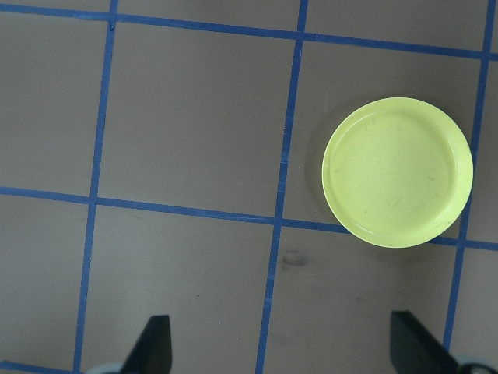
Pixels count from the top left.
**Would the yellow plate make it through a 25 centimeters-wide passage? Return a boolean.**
True

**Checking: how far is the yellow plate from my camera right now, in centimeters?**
Roughly 45.7 centimeters.

